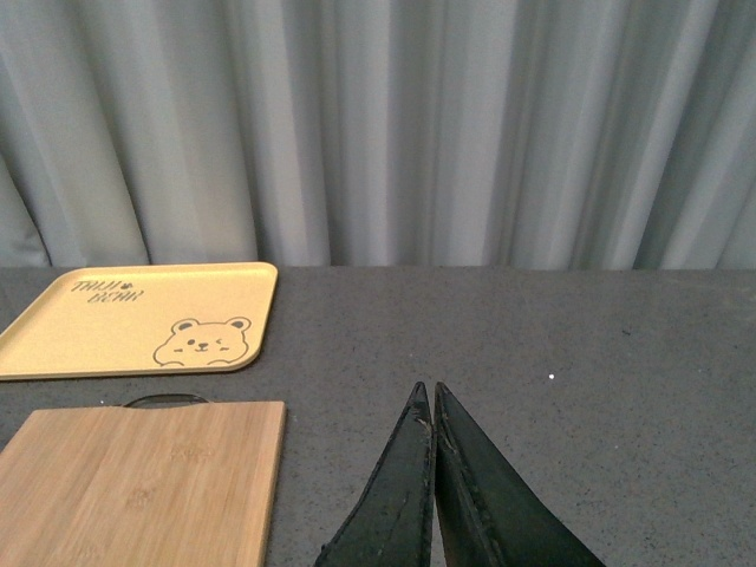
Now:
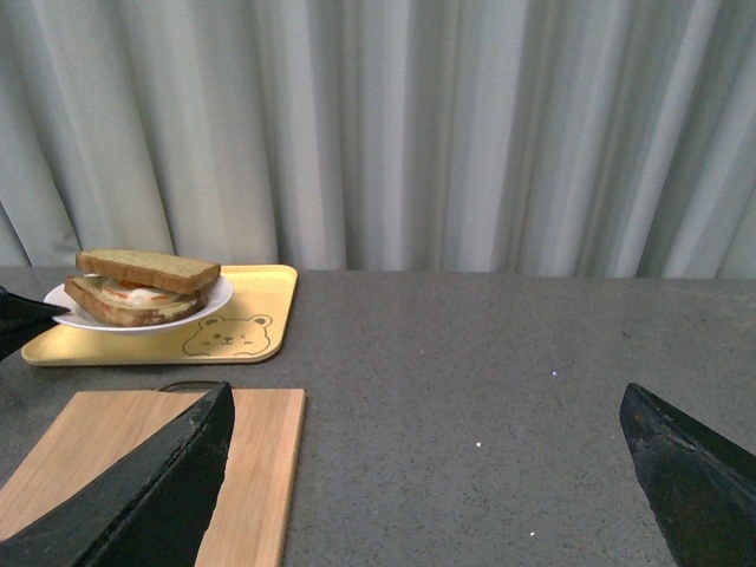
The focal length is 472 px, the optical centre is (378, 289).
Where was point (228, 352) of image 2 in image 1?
[203, 360]
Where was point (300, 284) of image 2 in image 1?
[281, 282]
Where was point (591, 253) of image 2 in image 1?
[586, 244]
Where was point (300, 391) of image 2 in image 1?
[279, 404]
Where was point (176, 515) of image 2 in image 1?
on the gripper
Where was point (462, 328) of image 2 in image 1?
[453, 329]
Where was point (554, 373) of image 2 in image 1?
[552, 377]
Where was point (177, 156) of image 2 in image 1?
[145, 148]
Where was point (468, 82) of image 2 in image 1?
[456, 64]
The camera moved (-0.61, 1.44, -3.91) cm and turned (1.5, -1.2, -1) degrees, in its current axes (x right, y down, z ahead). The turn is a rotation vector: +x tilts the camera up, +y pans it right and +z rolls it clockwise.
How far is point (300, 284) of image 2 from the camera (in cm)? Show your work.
Match in image 1: (281, 282)
Lens distortion: small
With the camera's turn undone = (281, 282) rotated by (-1.5, 1.2, 1) degrees = (291, 293)
Disparity in x = 291 - 300 = -9 px, too small to triangulate
Depth by eye: about 73.0 cm
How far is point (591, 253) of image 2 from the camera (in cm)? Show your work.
Match in image 1: (586, 244)
Lens distortion: small
With the camera's turn undone = (586, 244) rotated by (-1.5, 1.2, 1) degrees = (598, 260)
Disparity in x = 598 - 591 = 7 px, too small to triangulate
Depth by eye: about 76.9 cm
